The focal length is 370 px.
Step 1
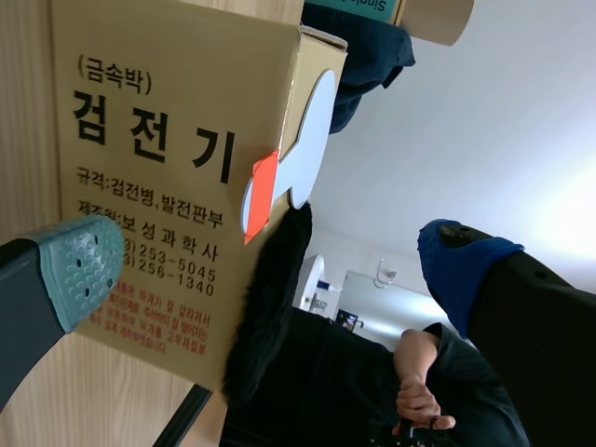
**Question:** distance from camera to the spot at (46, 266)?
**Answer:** Its depth is about 81 mm.

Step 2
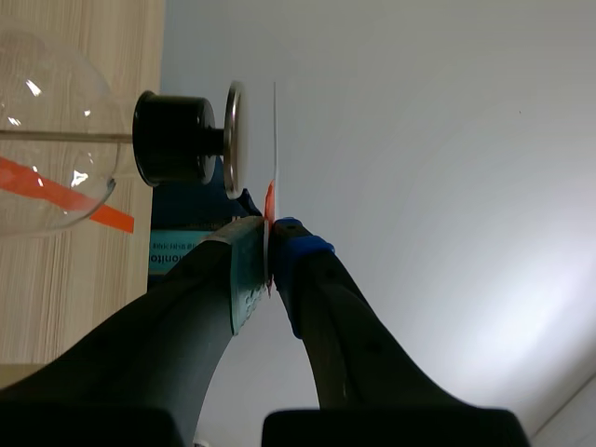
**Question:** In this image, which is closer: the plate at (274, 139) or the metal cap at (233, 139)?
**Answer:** The metal cap is the nearer one.

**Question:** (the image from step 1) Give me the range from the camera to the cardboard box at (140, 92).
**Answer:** It's 139 mm away.

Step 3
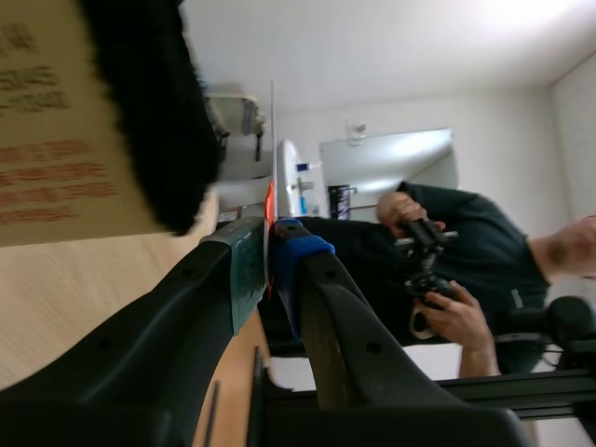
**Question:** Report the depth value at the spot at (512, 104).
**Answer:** It's roughly 2403 mm from the lens.

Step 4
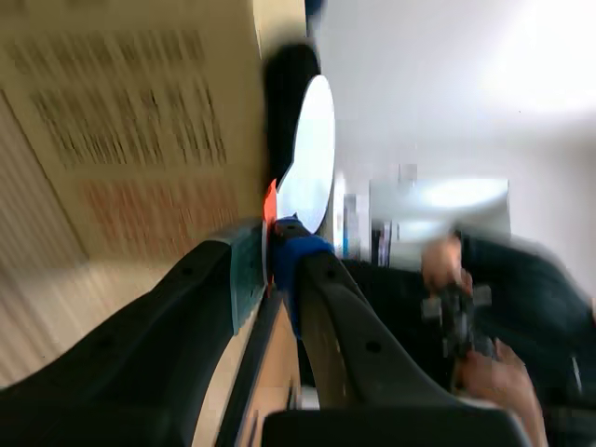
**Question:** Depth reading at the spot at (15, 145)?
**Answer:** About 142 mm from the camera.

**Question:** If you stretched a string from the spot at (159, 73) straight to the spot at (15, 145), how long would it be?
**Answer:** About 73 mm.

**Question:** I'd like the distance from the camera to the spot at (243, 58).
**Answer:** Estimated at 113 mm.

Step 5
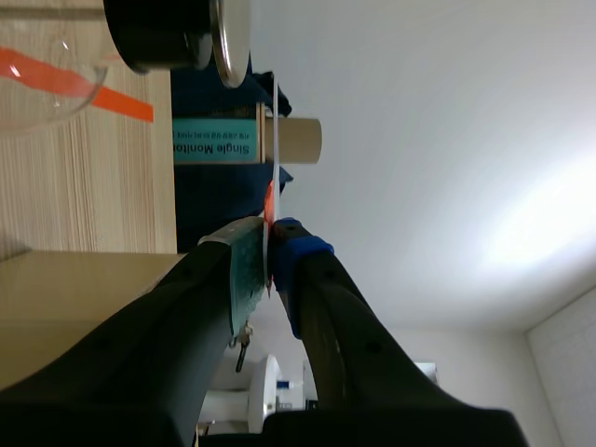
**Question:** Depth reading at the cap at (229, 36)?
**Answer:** That's 116 mm.

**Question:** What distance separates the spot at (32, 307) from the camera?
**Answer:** Somewhere near 155 mm.

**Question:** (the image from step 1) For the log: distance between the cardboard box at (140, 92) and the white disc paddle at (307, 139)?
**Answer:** Somewhere around 71 mm.

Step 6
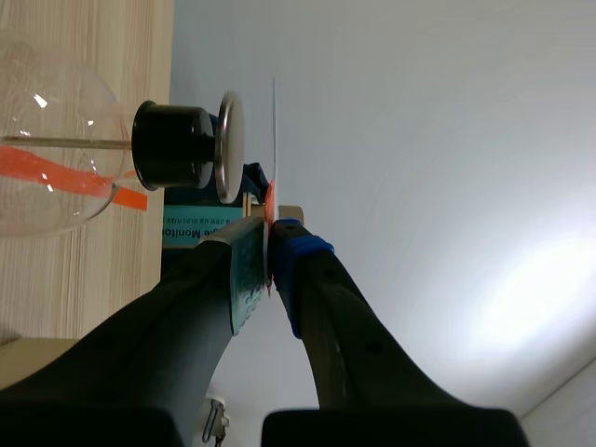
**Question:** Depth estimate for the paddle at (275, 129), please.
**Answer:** 999 mm from the camera.

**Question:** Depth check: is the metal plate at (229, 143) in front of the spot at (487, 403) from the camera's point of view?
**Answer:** Yep

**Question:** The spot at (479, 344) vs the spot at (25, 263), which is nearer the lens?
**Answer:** The nearer one is the spot at (25, 263).

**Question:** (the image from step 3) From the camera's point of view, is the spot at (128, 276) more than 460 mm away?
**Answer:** Nope

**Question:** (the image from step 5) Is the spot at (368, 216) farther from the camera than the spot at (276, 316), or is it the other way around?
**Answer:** The spot at (276, 316), it's more distant.

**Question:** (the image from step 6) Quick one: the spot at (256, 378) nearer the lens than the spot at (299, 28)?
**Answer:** Nope

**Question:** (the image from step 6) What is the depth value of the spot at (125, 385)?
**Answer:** 57 mm or so.

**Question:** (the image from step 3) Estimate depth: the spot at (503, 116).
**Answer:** It's roughly 2416 mm from the lens.

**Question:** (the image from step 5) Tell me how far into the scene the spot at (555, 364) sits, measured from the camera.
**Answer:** Roughly 2201 mm from the viewpoint.

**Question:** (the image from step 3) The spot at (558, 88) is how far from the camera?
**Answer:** The camera is 2272 mm from the spot at (558, 88).

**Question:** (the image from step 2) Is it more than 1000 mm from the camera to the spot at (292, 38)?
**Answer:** Nope

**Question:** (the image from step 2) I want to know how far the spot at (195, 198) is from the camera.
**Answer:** 566 mm from the camera.

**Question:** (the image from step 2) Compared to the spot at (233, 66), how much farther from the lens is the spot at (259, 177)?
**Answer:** About 170 mm further away.

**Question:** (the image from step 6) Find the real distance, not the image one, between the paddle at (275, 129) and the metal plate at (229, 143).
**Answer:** Straight line: 877 mm.

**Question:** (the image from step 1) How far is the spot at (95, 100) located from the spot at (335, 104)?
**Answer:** Estimated: 475 mm.

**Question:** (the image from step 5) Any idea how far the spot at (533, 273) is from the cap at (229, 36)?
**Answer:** The distance is about 2068 mm.

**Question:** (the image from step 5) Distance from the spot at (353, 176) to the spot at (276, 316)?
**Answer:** They're about 1473 mm apart.

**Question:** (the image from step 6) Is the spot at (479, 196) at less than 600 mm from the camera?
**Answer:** Nope

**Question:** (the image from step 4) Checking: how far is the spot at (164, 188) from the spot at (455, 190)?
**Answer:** Best guess: 2615 mm.

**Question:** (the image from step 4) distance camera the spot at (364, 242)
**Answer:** That's 2598 mm.

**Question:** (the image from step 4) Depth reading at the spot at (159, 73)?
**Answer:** 120 mm.

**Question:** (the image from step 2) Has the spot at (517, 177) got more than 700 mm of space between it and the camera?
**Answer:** Yep

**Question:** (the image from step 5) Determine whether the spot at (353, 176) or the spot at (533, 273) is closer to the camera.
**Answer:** The spot at (353, 176), I think.

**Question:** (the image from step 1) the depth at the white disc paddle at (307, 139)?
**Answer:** Close to 166 mm.

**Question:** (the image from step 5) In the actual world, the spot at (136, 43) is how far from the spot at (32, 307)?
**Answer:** They're about 120 mm apart.

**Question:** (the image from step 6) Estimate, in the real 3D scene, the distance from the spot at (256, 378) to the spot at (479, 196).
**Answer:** ~1527 mm

